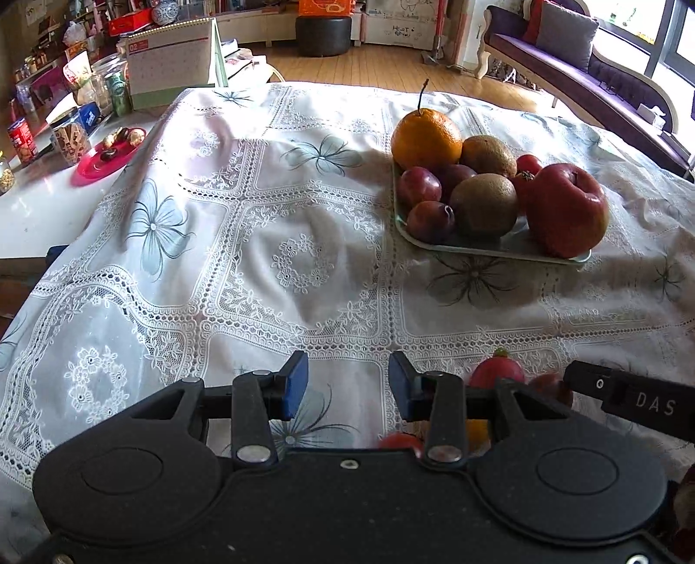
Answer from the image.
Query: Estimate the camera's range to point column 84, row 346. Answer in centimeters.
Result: 13.0cm
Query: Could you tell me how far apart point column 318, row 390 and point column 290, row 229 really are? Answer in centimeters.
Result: 12.5cm
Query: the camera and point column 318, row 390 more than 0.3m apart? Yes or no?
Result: no
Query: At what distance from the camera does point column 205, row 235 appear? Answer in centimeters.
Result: 24.0cm
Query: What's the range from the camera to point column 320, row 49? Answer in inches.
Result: 70.8in
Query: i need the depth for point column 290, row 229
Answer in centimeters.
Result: 24.9cm
